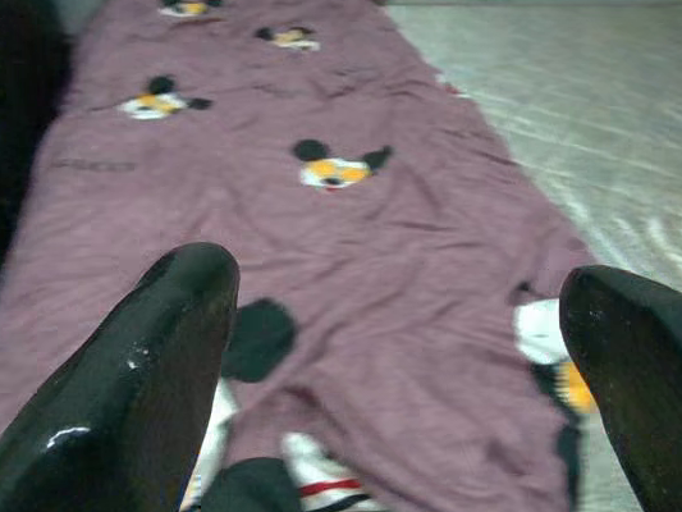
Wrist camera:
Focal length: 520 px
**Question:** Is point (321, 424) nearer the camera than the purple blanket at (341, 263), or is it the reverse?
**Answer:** point (321, 424)

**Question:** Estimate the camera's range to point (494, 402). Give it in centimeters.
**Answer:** approx. 38.8 cm

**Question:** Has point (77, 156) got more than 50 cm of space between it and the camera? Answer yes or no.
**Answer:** yes

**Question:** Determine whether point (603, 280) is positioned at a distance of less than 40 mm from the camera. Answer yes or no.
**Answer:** no

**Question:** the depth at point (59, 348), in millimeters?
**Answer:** approx. 467 mm

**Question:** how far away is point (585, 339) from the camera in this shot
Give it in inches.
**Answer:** approx. 3.6 in

